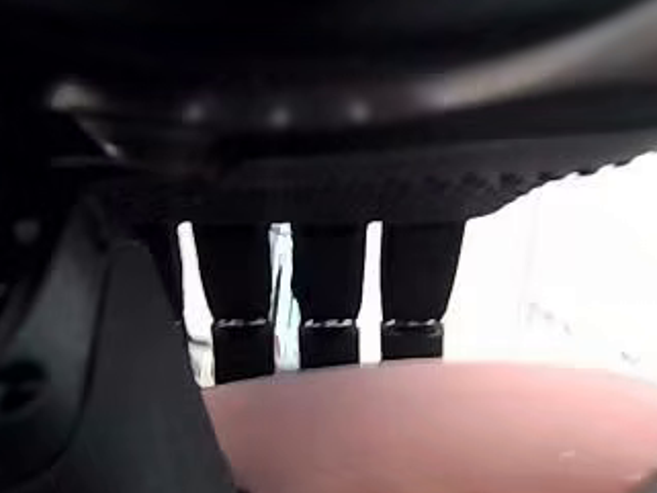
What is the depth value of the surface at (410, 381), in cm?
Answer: 11.4 cm
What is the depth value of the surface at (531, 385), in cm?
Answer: 11.4 cm
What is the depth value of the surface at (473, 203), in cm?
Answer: 8.0 cm
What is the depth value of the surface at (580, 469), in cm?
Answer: 11.0 cm
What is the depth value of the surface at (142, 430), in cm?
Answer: 6.0 cm
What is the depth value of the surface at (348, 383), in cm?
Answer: 11.4 cm
